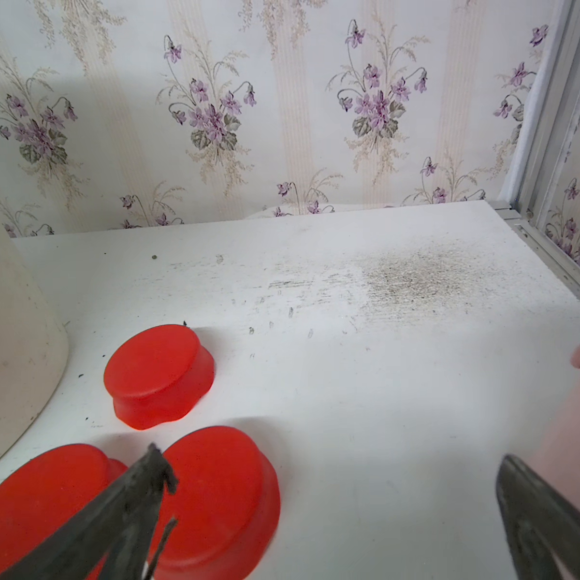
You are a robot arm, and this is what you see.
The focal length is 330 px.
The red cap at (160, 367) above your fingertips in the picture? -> yes
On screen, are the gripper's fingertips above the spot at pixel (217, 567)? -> yes
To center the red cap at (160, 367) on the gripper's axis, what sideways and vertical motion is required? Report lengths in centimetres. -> left: 11.7, down: 5.9
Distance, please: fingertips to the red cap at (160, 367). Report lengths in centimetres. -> 17.5
